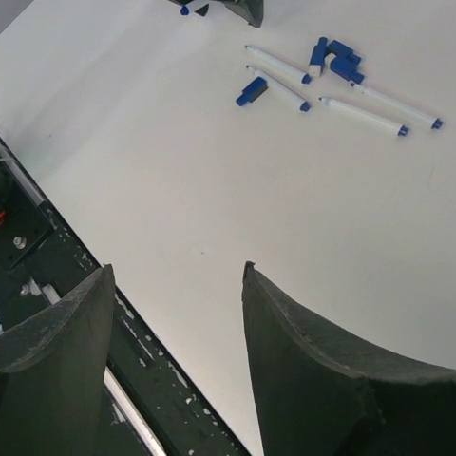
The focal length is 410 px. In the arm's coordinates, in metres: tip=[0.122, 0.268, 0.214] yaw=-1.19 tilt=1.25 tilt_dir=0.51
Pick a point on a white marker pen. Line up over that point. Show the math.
White marker pen: at (348, 109)
Spot straight below the gripper: (270, 327)
Offset right in the image ≈ 0.085 m
Offset up in the image ≈ 0.192 m
Image right, in the arm's axes = (cos(yaw), sin(yaw)) = (cos(-1.19), sin(-1.19)) = (0.372, -0.928)
Image up, in the arm's axes = (-sin(yaw), cos(yaw)) = (0.928, 0.372)
Move = offset right · image right + offset up · image up = 0.085 · (0.372, -0.928) + 0.192 · (0.928, 0.372) = (0.210, -0.007) m
Target = tip + move = (0.122, 0.268) + (0.210, -0.007) = (0.332, 0.261) m
Distance to move = √(0.210² + (-0.007)²) = 0.210 m
Lined up before moving (within 0.02 m)? 0.210 ≥ 0.02, so no
